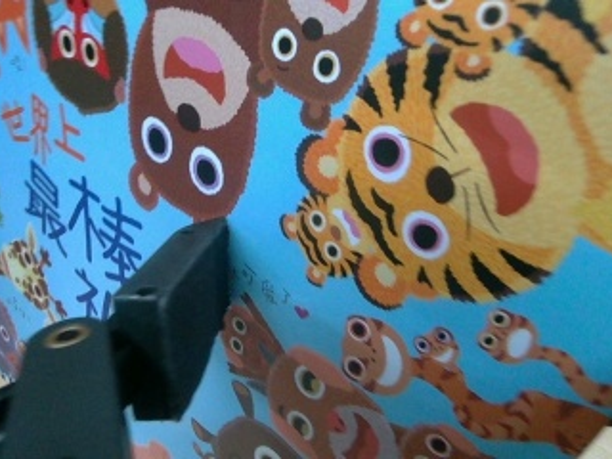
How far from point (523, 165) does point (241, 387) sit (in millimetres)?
86

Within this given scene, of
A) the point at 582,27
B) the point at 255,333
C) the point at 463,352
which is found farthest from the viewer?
the point at 255,333

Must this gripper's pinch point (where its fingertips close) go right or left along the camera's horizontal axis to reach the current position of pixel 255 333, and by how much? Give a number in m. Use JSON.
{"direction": "left", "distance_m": 0.025}

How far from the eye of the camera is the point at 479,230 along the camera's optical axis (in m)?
0.067

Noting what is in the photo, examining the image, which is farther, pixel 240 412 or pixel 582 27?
pixel 240 412

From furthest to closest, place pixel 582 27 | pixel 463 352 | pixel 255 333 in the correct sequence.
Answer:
pixel 255 333 > pixel 463 352 > pixel 582 27

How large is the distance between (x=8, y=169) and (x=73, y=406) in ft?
0.511

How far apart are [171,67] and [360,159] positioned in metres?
0.050

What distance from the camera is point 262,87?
0.082 meters

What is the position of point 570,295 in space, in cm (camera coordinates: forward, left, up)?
(6.3, -4.1, -1.0)

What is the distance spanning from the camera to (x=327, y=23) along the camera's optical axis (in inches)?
2.83

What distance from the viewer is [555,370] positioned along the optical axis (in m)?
0.067

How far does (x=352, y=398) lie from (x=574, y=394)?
4.2 cm

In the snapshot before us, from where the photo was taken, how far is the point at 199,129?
0.308ft

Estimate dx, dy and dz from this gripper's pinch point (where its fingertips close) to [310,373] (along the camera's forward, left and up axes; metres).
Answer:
(-0.019, 0.012, -0.026)

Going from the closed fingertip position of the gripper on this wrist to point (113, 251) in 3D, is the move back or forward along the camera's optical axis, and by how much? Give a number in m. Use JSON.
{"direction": "forward", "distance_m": 0.026}

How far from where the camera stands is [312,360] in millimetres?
92

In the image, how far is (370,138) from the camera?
0.073 metres

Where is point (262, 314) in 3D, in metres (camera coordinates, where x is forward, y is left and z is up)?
(0.096, 0.010, -0.020)

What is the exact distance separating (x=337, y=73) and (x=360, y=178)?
1.9 centimetres

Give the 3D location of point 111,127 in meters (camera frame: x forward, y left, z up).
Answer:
(0.115, 0.053, 0.028)

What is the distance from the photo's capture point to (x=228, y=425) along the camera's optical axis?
0.397 feet

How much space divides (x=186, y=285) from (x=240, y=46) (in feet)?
0.157

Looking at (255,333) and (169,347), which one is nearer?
(169,347)

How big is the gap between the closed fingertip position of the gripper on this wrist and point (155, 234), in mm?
55

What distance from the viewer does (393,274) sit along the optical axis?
7.7cm

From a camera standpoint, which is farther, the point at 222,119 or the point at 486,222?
the point at 222,119
